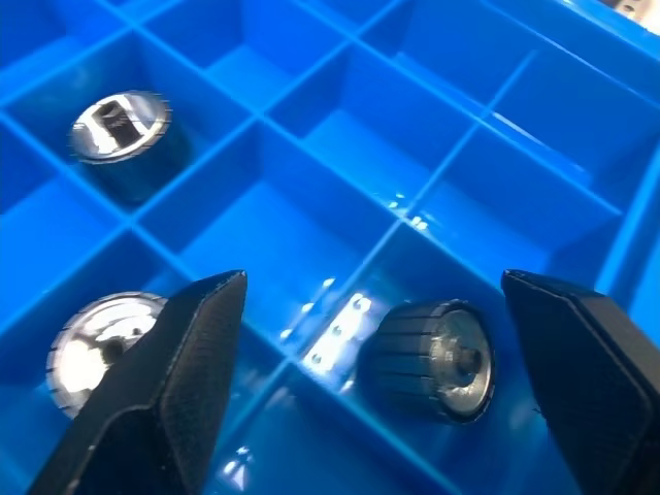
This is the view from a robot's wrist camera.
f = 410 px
<question>Any idea how wide the metal roller is? Tell me briefly.</question>
<answer>4.0 centimetres, roughly.</answer>
